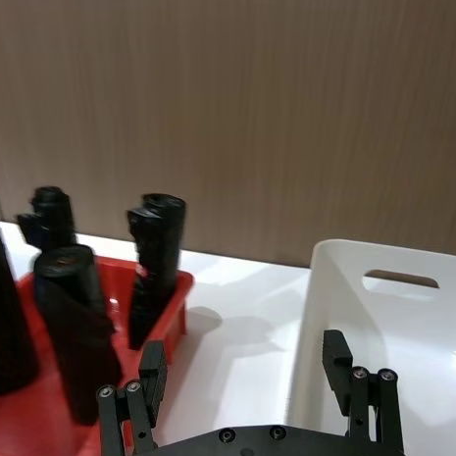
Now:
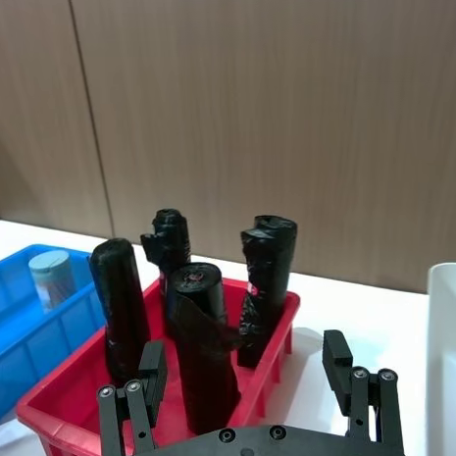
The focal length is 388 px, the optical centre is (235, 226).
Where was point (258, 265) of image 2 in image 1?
[146, 245]
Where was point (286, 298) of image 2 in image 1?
[178, 278]
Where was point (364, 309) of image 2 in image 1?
[261, 286]
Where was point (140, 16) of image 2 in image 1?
out of view
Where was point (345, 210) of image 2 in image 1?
[244, 189]
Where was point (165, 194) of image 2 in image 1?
[55, 170]
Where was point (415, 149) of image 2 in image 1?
[307, 130]
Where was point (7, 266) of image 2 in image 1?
out of view
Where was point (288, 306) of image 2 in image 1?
[181, 286]
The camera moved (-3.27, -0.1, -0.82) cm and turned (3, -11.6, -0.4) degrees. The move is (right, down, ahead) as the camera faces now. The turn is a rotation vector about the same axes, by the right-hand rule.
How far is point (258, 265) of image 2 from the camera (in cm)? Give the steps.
Match in image 1: (146, 245)
Lens distortion: small
Without the rotation = (146, 245) rotated by (-3, 11.6, 0.4) degrees = (226, 264)
Disparity in x = 226 - 258 = -32 px
Pixels from centre = 226 - 235 = -9 px
Depth = (focal length * move right - pixels from centre * move ahead) / disparity = (388 * (-3.27) - (-9) * (-0.82)) / (-32) = (-1268.76 - 7.38) / (-32) = -1276.14 / (-32) = 39.9 cm
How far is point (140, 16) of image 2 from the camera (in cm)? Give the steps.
Match in image 1: out of view, so can't triangulate
Depth by eye ~ 55.8 cm
